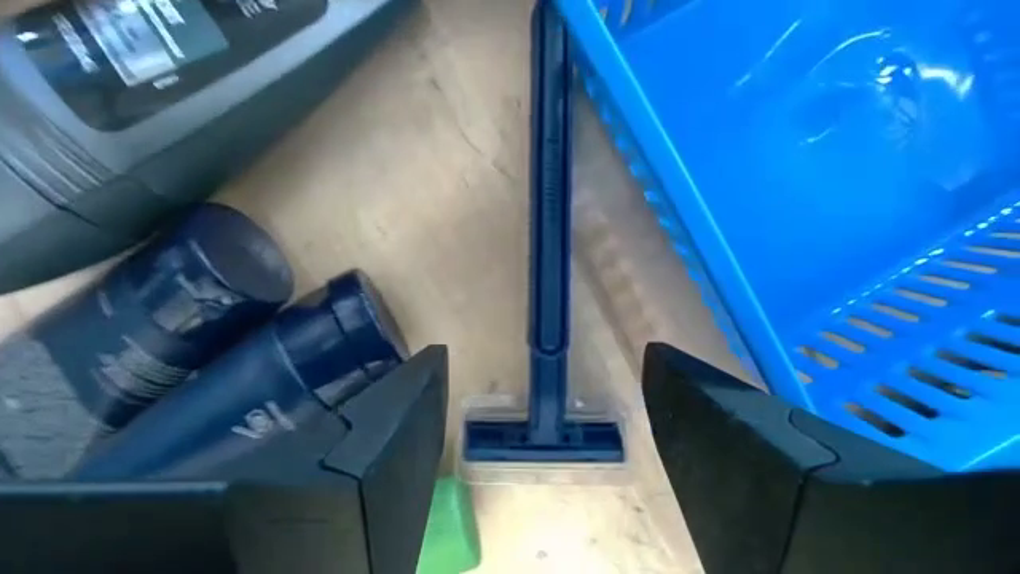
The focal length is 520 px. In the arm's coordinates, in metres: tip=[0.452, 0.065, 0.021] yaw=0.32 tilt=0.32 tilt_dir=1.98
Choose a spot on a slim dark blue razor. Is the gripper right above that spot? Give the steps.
Slim dark blue razor: at (547, 303)
Where the gripper would land: (558, 366)
Error right in the image ≈ -0.003 m
Error up in the image ≈ 0.015 m
Image right, in the arm's axes = (cos(yaw), sin(yaw)) = (cos(0.32), sin(0.32)) = (0.949, 0.315)
Image up, in the arm's axes = (-sin(yaw), cos(yaw)) = (-0.315, 0.949)
Move = error right × image right + error up × image up = -0.003 × (0.949, 0.315) + 0.015 × (-0.315, 0.949) = (-0.008, 0.013) m
Goal = tip + move = (0.452, 0.065) + (-0.008, 0.013) = (0.444, 0.078) m
Length of the move = √((-0.008)² + 0.013²) = 0.015 m
Lined up (within 0.02 m)? 0.015 < 0.02, so yes
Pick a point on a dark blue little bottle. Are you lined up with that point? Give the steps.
Dark blue little bottle: at (239, 359)
Where the gripper would land: (558, 366)
Error right in the image ≈ -0.070 m
Error up in the image ≈ 0.003 m
Image right, in the arm's axes = (cos(yaw), sin(yaw)) = (cos(0.32), sin(0.32)) = (0.949, 0.315)
Image up, in the arm's axes = (-sin(yaw), cos(yaw)) = (-0.315, 0.949)
Move = error right × image right + error up × image up = -0.070 × (0.949, 0.315) + 0.003 × (-0.315, 0.949) = (-0.067, -0.019) m
Goal = tip + move = (0.452, 0.065) + (-0.067, -0.019) = (0.385, 0.046) m
Length of the move = √((-0.067)² + (-0.019)²) = 0.070 m
Lined up (within 0.02 m)? 0.070 ≥ 0.02, so no
